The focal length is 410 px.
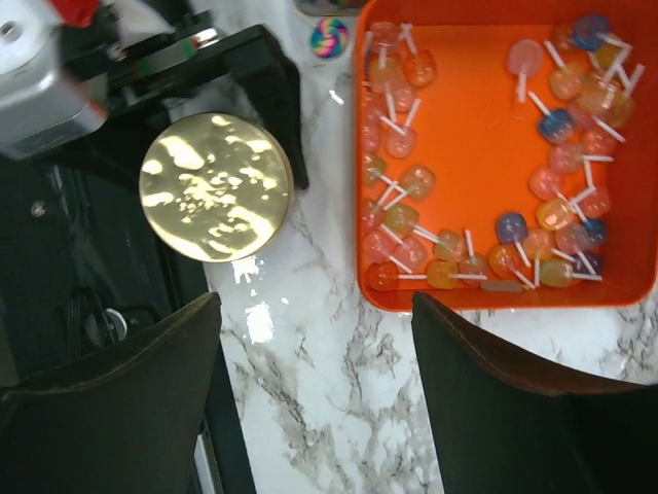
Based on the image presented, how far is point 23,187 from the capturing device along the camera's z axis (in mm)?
285

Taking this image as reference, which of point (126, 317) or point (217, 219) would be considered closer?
point (217, 219)

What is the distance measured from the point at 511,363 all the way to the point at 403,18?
0.803 ft

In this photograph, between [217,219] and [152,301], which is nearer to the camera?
[217,219]

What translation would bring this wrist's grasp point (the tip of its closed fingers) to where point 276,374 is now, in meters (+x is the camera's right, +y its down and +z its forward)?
(-0.037, 0.077, 0.164)

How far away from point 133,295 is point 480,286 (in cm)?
26.0

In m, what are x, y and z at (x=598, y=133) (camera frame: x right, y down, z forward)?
(0.186, -0.080, 0.277)

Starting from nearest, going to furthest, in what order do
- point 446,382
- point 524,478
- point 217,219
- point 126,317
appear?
point 524,478 < point 446,382 < point 217,219 < point 126,317

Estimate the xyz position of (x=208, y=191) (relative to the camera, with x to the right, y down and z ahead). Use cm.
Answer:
(-6.8, -3.1, 22.2)

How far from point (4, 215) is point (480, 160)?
34.4 centimetres

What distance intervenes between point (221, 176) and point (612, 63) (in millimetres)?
263

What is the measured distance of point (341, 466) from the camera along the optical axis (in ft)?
1.074

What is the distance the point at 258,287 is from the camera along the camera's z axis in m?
0.302

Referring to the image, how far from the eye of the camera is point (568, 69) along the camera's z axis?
0.890ft

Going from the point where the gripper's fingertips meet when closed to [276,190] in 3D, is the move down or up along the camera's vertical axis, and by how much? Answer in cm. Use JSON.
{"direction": "up", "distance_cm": 5.2}

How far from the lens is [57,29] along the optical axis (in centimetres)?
12.1

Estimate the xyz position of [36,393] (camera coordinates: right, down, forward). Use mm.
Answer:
(-46, 23, 63)

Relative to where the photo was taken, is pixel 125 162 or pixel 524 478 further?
pixel 125 162

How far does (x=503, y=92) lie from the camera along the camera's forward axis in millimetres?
278

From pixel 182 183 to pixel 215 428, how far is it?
0.207m

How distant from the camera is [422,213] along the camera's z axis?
0.292m

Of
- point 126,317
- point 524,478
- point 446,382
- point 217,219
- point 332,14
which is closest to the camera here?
point 524,478

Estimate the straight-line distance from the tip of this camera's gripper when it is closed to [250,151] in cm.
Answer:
10.8

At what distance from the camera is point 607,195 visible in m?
0.285

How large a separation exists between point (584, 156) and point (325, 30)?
7.87 inches

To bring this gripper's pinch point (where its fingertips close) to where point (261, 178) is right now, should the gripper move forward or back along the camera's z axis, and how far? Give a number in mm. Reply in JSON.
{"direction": "forward", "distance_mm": 72}

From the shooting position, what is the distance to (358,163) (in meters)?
0.238
